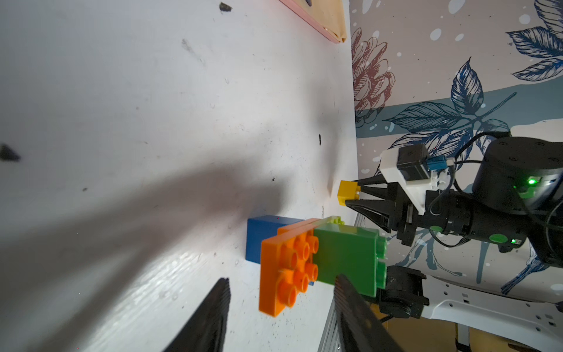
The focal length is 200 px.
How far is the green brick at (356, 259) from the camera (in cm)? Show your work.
True size ≈ 4.3 cm
Edges: (314, 254), (385, 264)
Apparent size = sqrt((385 - 314)^2 + (264 - 254)^2) = 72 px
Depth = focal length * true size / apparent size = 200 * 4.3 / 72 = 11.9 cm
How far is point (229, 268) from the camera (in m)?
0.146
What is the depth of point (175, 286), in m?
0.110
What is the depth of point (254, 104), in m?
0.169
